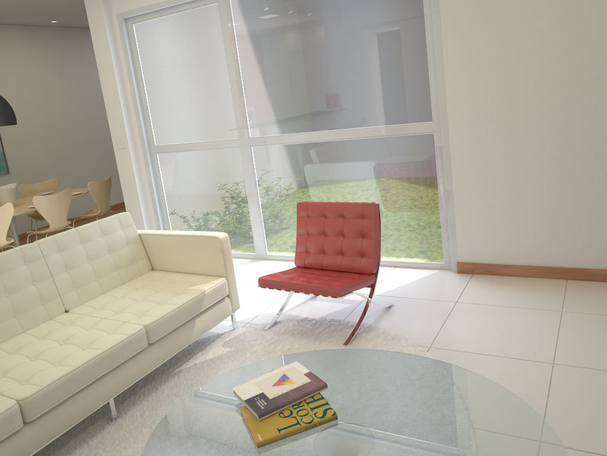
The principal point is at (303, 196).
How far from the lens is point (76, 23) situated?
853 centimetres

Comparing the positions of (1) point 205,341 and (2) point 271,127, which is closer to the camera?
(1) point 205,341

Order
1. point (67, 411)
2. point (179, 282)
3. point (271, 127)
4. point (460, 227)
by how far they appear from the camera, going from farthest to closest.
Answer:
point (271, 127) > point (460, 227) > point (179, 282) > point (67, 411)

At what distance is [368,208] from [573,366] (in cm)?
159

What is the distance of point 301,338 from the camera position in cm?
361

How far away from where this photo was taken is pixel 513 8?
3760 millimetres

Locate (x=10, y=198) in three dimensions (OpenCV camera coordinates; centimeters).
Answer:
(-356, 1, 639)

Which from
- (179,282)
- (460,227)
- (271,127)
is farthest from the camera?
(271,127)

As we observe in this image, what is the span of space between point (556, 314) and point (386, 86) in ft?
7.15

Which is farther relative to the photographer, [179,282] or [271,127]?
[271,127]

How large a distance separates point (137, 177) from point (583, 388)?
4799mm

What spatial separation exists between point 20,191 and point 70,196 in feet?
4.93

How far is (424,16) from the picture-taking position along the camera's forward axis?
13.5 ft

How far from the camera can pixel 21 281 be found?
3.25 m

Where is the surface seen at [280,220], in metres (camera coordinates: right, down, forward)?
(-0.23, 0.24, 5.27)

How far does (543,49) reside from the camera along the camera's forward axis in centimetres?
373

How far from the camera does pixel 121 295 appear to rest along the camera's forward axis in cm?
365

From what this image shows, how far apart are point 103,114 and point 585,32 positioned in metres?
7.95

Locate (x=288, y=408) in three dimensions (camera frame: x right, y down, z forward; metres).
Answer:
(-0.06, 0.84, 2.09)

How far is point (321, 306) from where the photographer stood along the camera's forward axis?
411cm

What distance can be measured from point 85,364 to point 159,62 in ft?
12.1

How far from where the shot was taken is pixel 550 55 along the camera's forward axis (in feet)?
12.2
